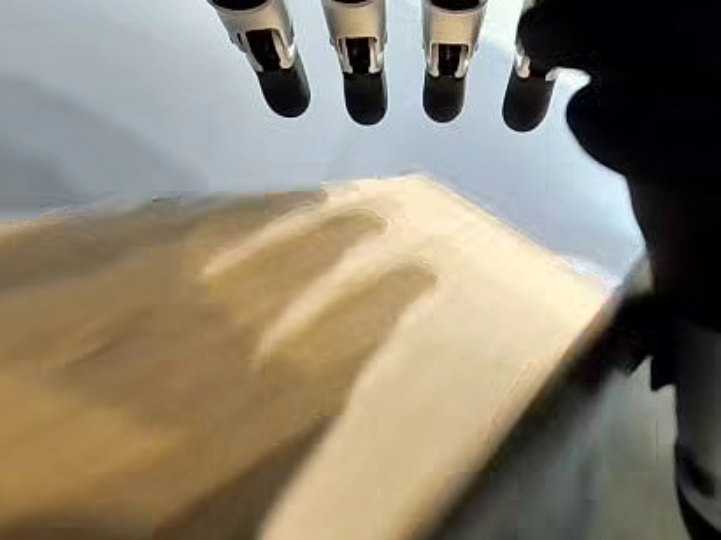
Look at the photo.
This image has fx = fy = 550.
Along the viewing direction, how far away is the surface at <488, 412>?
0.13 metres

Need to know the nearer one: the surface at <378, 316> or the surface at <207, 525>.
the surface at <207, 525>

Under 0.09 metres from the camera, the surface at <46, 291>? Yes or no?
no

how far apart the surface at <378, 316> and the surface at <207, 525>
0.07 metres

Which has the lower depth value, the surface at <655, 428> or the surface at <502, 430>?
the surface at <502, 430>

